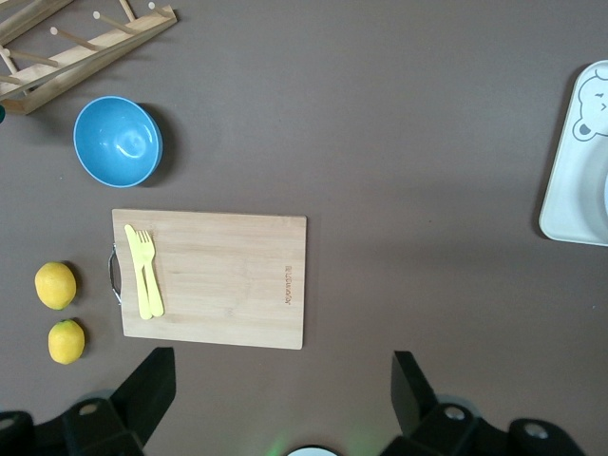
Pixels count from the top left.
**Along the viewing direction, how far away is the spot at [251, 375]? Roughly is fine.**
69 cm

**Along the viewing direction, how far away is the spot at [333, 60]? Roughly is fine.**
55 cm

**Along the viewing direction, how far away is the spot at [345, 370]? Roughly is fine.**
67 cm

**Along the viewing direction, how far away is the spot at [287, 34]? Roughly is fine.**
55 cm

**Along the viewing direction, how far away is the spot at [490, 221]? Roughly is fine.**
59 cm

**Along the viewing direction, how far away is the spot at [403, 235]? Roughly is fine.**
61 cm

